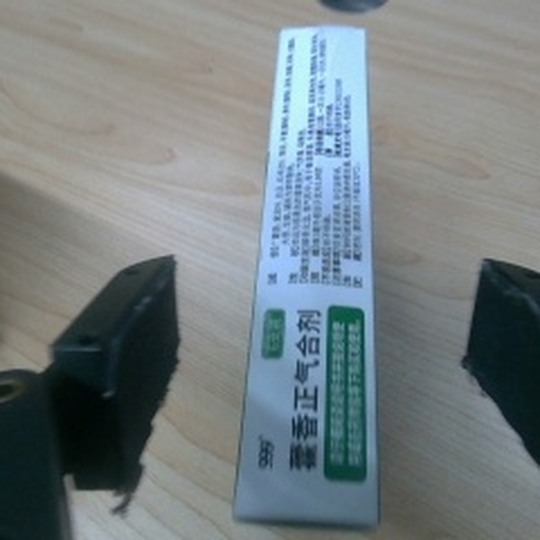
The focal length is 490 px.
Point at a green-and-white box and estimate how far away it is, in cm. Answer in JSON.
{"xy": [307, 469], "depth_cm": 9.4}
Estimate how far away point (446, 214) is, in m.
0.226
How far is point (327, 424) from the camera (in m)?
0.097
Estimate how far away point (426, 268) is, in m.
0.214
